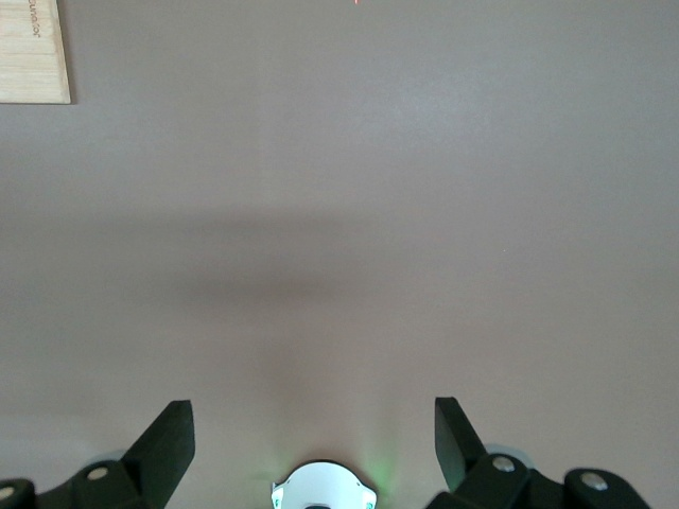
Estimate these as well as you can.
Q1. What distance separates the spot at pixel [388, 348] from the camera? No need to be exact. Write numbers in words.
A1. Sixty-seven centimetres.

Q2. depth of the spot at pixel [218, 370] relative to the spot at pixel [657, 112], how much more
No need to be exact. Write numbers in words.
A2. Thirteen centimetres.

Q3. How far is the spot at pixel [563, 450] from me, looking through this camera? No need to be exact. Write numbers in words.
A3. Seventy centimetres.

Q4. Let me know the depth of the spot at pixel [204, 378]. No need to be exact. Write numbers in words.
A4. Seventy centimetres.

